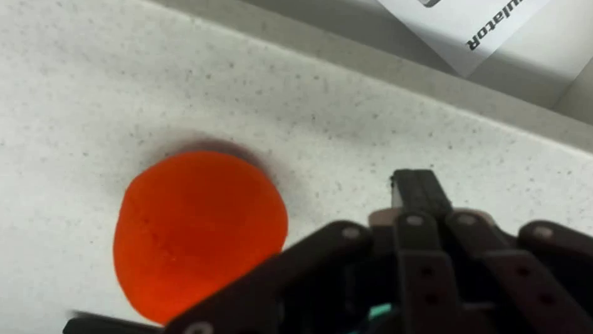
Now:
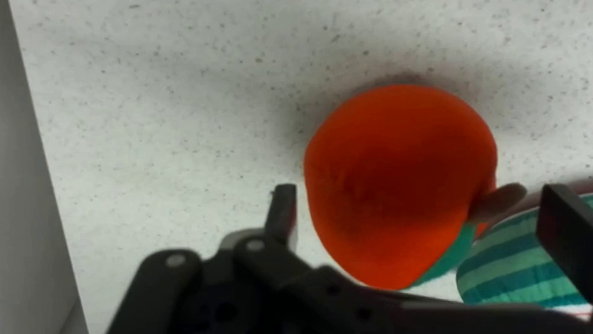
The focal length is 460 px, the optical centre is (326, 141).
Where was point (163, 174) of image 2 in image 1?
[25, 236]
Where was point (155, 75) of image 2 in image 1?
[4, 158]
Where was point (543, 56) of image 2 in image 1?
[300, 163]
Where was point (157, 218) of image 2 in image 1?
[26, 273]
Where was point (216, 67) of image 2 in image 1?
[52, 155]
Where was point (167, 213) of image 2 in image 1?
[34, 268]
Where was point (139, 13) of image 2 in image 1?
out of view
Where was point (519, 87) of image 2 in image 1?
[290, 184]
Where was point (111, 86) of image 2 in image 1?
out of view
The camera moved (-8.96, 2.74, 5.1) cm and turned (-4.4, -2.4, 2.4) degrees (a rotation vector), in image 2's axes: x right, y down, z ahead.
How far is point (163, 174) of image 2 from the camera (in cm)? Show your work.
In image 1: (25, 236)
Lens distortion: small
With the camera's turn undone = (25, 236) rotated by (4.4, 2.4, -2.4) degrees = (59, 209)
Disparity in x = 59 - 163 = -104 px
Pixels from centre = 59 - 326 = -267 px
Depth = (focal length * move right - pixels from centre * move ahead) / disparity = (460 * (-8.96) - (-267) * 5.1) / (-104) = (-4121.6 - (-1361.7)) / (-104) = -2759.9 / (-104) = 26.5 cm
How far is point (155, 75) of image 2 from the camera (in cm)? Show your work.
In image 1: (4, 158)
Lens distortion: small
With the camera's turn undone = (4, 158) rotated by (4.4, 2.4, -2.4) degrees = (32, 135)
Disparity in x = 32 - 155 = -123 px
Pixels from centre = 32 - 326 = -294 px
Depth = (focal length * move right - pixels from centre * move ahead) / disparity = (460 * (-8.96) - (-294) * 5.1) / (-123) = (-4121.6 - (-1499.4)) / (-123) = -2622.2 / (-123) = 21.3 cm
